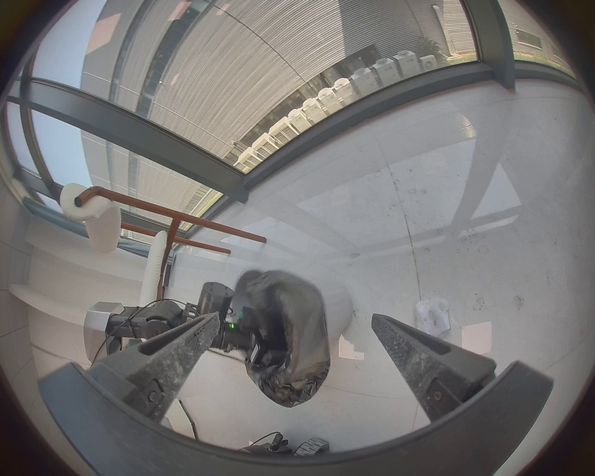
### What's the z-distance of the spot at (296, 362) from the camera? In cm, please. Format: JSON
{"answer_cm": 20.8}

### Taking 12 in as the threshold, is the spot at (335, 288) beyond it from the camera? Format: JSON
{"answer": true}

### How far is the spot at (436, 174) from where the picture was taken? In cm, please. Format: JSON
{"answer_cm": 34.6}

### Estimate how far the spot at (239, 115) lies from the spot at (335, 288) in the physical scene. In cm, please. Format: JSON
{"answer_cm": 84.3}

